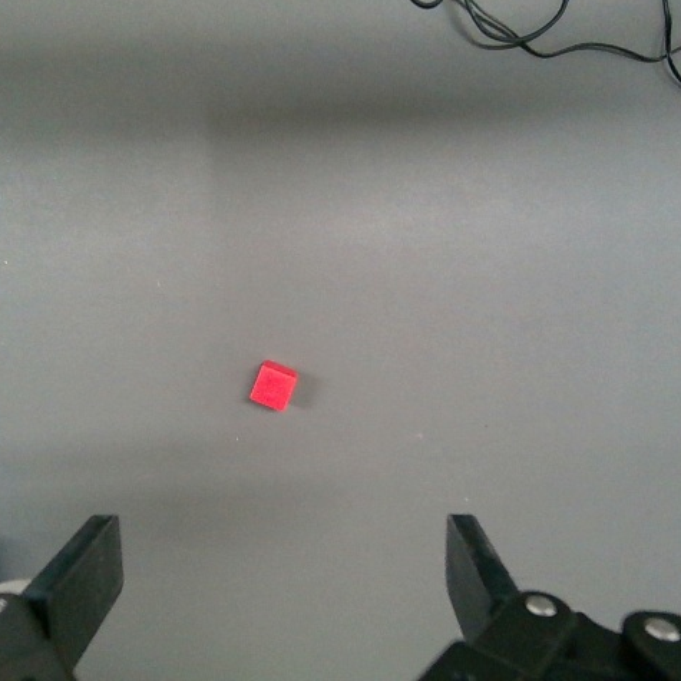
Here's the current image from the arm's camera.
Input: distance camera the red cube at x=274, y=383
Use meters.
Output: 0.546
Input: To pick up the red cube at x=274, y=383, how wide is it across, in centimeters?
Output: 3.8
